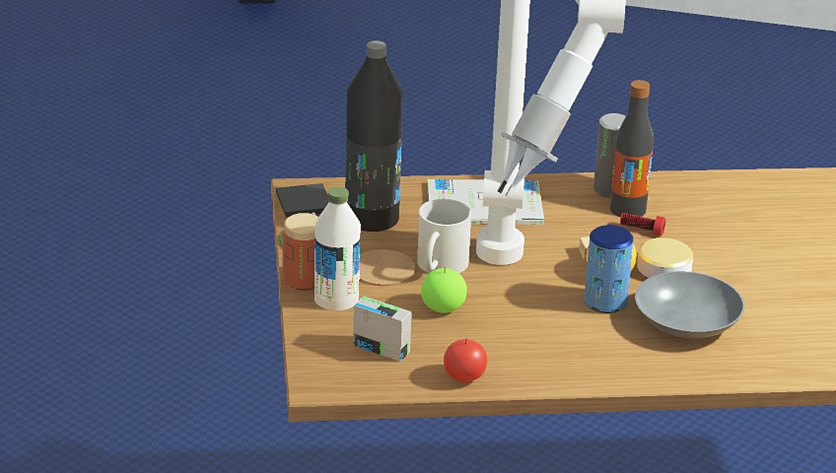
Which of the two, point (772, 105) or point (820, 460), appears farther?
point (772, 105)

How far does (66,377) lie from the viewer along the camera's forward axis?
4.66m

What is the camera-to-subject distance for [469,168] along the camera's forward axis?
5.49 m

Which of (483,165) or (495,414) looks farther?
(483,165)

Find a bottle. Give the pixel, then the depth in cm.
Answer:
(336, 253), 318.8 cm

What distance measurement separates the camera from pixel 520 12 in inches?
125.21

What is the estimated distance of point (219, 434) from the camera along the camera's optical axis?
4.51m

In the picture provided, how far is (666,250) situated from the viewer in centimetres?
335.2

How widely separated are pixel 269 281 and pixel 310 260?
5.806 ft

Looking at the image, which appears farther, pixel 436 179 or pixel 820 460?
pixel 820 460

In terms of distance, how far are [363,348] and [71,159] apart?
8.099 ft

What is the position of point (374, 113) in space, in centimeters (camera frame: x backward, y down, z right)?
(-332.4, -19.0, -6.8)

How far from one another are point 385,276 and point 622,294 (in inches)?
14.44

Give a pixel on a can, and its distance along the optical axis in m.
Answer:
[663,256], 3.337 m

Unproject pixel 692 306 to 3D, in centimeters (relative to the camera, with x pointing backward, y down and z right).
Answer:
(-327.5, 10.7, 41.8)

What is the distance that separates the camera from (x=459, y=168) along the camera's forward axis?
549.1 centimetres

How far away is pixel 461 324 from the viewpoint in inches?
126.81

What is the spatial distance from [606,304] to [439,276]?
25.9 cm

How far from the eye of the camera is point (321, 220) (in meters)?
3.18
